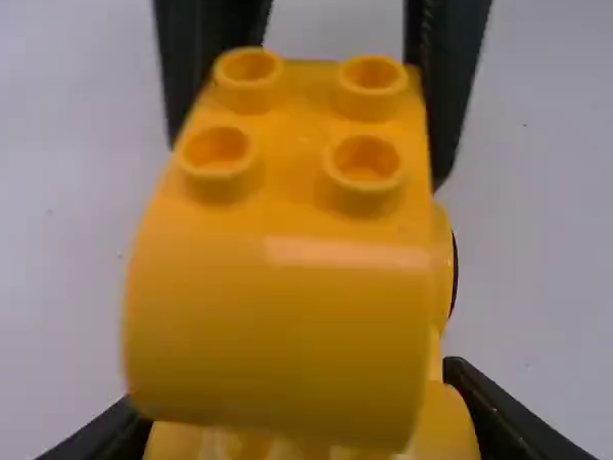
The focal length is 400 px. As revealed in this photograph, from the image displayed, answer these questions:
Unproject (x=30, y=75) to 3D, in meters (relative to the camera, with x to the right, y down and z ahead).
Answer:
(-0.133, -0.074, 0.193)

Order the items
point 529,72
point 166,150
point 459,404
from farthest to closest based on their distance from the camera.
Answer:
point 529,72 → point 166,150 → point 459,404

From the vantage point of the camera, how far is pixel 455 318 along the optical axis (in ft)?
0.36

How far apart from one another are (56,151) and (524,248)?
17.6 centimetres

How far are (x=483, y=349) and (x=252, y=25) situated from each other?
0.324ft

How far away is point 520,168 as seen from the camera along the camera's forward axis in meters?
0.14

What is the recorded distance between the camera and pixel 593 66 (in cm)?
18.1

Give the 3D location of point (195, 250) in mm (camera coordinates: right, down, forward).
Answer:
(-11, 2, 38)

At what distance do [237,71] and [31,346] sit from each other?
103mm

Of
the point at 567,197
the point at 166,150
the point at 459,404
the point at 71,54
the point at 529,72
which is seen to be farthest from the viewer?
the point at 71,54

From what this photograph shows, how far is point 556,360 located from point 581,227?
4.9 centimetres

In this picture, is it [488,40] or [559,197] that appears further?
[488,40]

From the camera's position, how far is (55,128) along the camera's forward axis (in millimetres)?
168

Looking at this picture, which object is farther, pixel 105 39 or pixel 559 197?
pixel 105 39

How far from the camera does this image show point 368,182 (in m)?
0.04

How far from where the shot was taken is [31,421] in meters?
0.10

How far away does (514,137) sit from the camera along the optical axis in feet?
0.51

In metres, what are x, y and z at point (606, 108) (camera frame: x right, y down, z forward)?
(0.124, -0.050, 0.163)

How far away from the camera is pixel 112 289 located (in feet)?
0.40

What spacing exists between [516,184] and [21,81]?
222mm

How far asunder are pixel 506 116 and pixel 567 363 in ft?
0.33

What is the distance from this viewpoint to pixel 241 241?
1.51 inches

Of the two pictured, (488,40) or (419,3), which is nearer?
(419,3)
